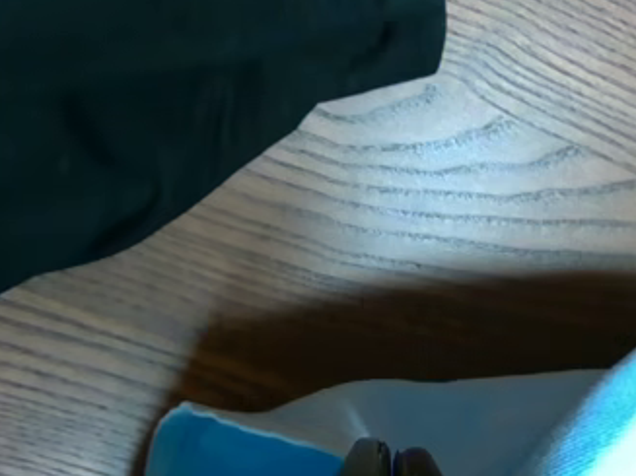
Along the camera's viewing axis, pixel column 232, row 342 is 24.2 cm out.
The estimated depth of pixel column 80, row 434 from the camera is 24.4 cm.
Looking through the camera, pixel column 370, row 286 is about 24.2 cm away.
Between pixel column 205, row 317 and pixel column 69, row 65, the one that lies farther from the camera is pixel column 205, row 317.
